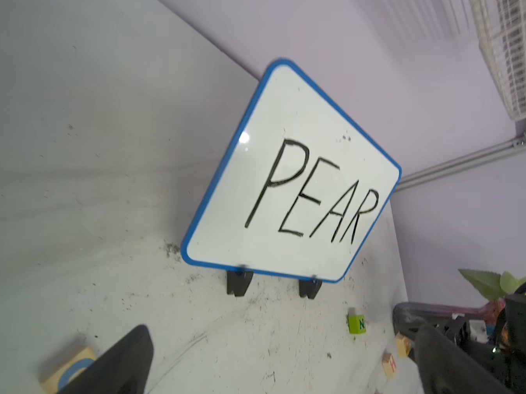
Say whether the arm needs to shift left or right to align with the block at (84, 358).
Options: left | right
left
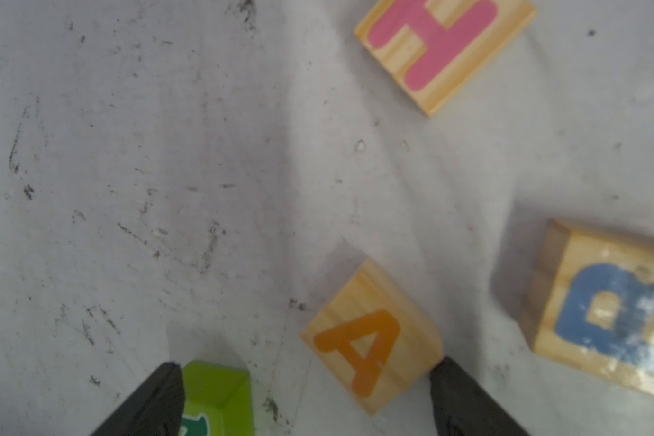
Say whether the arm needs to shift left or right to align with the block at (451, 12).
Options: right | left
right
